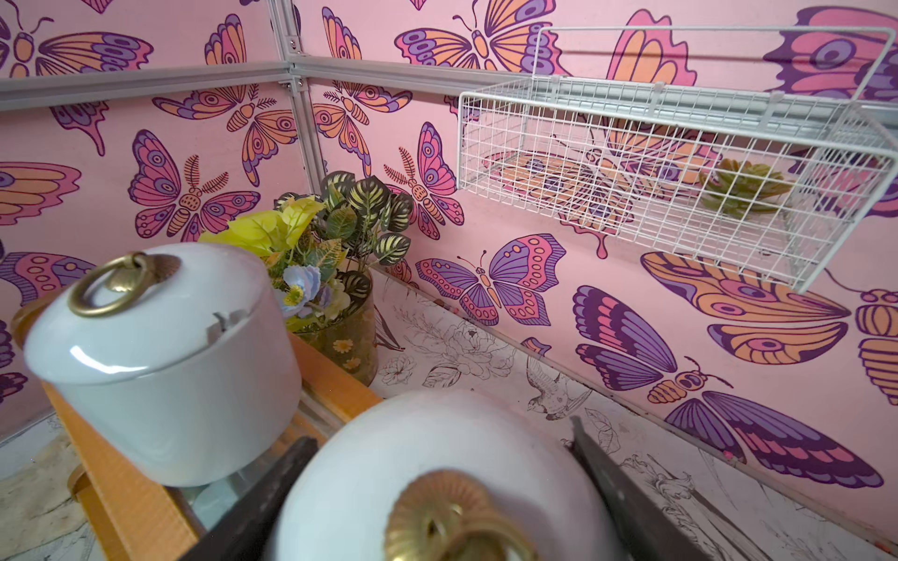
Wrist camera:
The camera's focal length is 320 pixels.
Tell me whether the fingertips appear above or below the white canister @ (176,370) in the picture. below
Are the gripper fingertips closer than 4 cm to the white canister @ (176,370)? no
